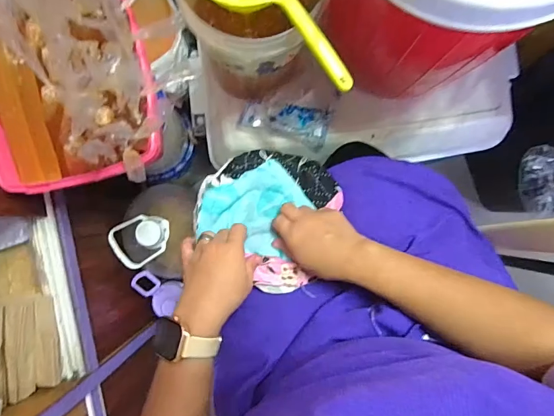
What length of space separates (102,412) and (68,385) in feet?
0.212

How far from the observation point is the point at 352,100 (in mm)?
622

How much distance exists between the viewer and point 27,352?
466mm

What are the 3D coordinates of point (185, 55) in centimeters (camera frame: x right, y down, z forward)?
(-15.9, -26.5, 68.0)

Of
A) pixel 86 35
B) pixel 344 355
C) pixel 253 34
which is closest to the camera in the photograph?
pixel 344 355

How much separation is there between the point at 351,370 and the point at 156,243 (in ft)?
1.345

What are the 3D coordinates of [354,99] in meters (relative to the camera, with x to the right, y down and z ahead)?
(0.123, -0.171, 0.618)

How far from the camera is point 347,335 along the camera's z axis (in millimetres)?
403

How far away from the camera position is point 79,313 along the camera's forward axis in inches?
20.33

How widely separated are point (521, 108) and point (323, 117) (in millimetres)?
373

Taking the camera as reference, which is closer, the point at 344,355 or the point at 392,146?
the point at 344,355

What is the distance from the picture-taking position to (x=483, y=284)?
351 millimetres

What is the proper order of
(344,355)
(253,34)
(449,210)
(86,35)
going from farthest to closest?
(253,34)
(449,210)
(86,35)
(344,355)

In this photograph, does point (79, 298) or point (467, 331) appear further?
point (79, 298)

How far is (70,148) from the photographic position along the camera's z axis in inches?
14.43

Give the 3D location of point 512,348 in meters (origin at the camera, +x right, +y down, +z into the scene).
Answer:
(0.194, 0.115, 0.318)

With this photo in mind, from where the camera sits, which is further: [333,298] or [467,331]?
[333,298]

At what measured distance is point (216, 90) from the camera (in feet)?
2.071

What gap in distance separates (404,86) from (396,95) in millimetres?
23

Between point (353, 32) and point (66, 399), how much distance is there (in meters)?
0.588

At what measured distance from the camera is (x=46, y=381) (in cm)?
48.0

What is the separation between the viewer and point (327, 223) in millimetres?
428

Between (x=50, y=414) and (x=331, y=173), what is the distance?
431 mm
